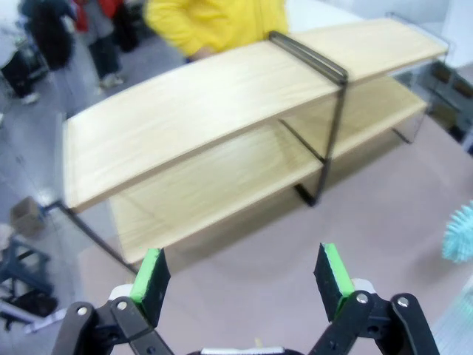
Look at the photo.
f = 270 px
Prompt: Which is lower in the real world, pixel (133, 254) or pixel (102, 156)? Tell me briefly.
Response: It's pixel (133, 254).

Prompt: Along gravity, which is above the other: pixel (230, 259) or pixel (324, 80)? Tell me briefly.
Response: Pixel (324, 80) is higher.

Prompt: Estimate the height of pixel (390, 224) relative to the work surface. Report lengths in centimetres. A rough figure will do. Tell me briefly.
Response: Its height is 0 cm.

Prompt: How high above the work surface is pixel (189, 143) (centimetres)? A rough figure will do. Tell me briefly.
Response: It's 34 cm up.

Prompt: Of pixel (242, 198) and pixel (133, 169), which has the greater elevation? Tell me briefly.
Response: It's pixel (133, 169).

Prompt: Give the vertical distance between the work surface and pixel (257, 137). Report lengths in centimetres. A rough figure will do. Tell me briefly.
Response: It's 15 cm up.

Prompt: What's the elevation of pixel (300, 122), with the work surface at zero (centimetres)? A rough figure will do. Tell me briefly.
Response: It's 16 cm up.

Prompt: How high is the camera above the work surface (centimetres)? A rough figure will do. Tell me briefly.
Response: It's 56 cm up.

